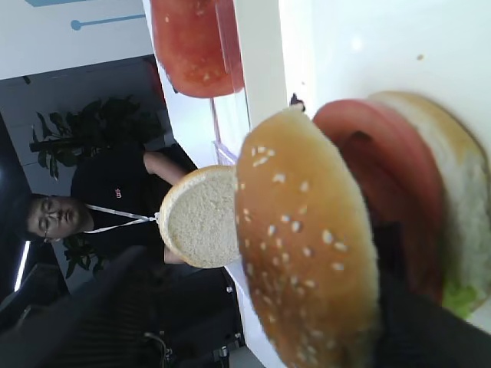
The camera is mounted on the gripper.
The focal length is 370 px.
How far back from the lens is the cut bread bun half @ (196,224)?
Approximately 299 millimetres.
